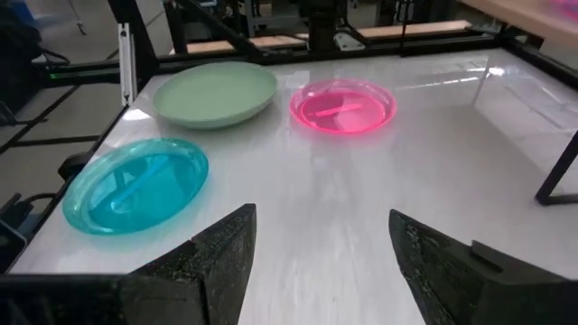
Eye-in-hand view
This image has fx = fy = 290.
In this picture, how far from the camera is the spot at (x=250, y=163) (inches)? 14.2 inches
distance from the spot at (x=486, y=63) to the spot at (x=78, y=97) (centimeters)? 299.4 centimeters
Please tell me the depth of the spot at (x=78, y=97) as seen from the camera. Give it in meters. 2.525 meters
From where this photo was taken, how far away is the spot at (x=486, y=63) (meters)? 0.523 meters
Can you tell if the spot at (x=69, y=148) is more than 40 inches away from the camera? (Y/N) Y
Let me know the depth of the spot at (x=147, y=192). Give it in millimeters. 334 millimeters
